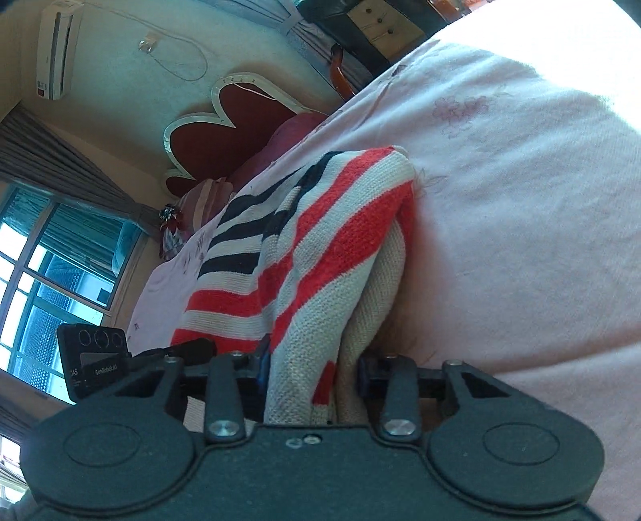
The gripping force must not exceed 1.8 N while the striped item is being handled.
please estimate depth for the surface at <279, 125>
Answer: Maybe 1.63m.
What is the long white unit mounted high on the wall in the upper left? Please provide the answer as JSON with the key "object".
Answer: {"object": "air conditioner"}
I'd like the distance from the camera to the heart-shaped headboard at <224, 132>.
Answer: It's 1.72m away.
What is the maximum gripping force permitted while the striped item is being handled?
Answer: The maximum permitted gripping force is 1.8 N.
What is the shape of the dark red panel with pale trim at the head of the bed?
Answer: Heart-shaped
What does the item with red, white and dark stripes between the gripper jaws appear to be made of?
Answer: It appears to be made of knitted fabric.
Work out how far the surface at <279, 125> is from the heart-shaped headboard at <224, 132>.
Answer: 0.38m
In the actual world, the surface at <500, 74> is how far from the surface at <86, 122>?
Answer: Somewhere around 2.83m.
